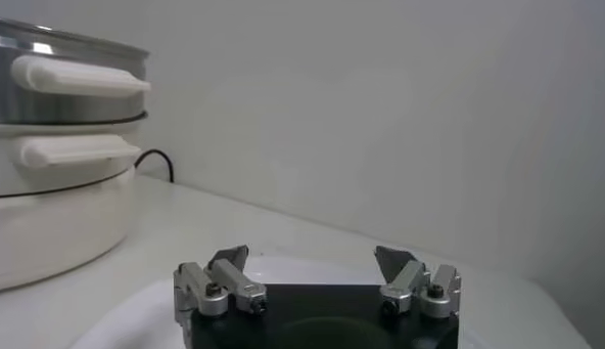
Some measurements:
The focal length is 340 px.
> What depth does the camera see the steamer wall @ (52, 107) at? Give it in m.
about 0.259 meters
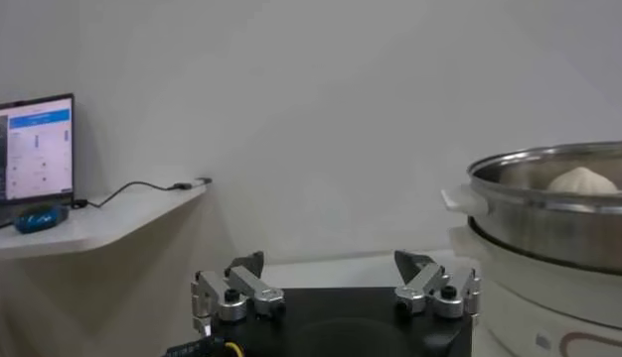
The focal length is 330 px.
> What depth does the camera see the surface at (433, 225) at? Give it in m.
about 0.705 meters
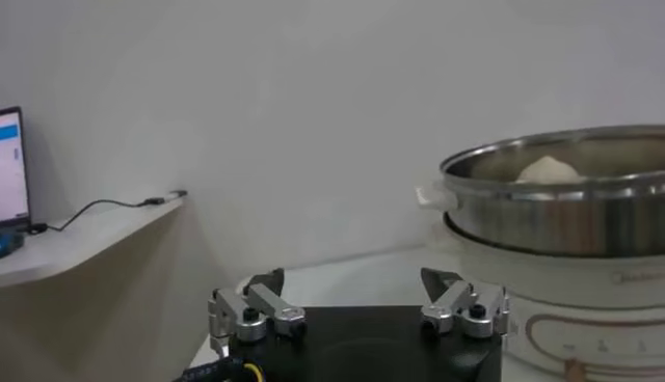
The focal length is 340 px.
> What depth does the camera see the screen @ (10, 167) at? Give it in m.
about 0.685 meters
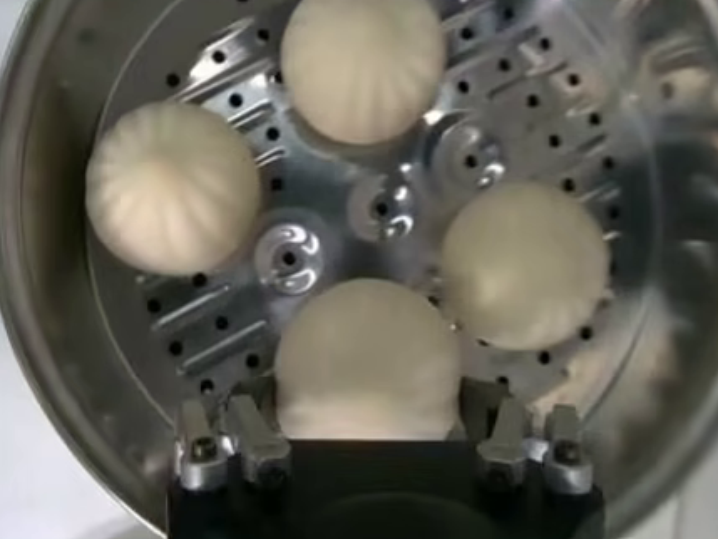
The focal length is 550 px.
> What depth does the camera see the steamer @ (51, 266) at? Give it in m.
about 0.215 meters
